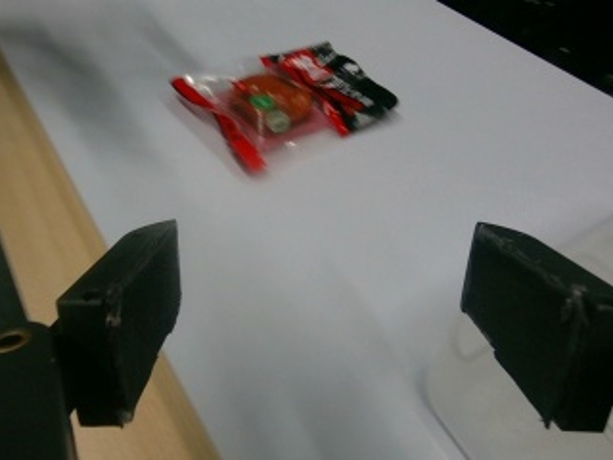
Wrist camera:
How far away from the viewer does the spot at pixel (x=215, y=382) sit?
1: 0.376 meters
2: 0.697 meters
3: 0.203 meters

3

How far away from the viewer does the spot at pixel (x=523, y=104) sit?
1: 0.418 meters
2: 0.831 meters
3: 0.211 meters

1

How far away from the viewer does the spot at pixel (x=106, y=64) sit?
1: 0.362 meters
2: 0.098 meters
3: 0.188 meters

1

